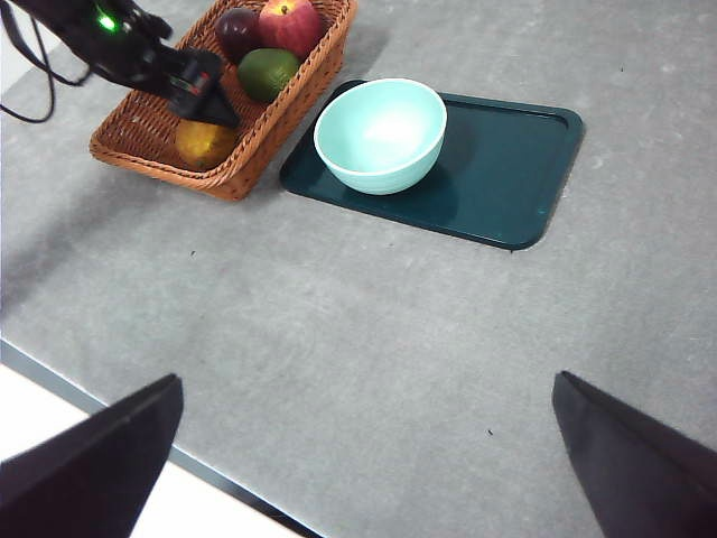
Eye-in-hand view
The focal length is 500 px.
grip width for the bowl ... 11.9 cm
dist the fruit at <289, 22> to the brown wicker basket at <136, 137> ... 21.0 cm
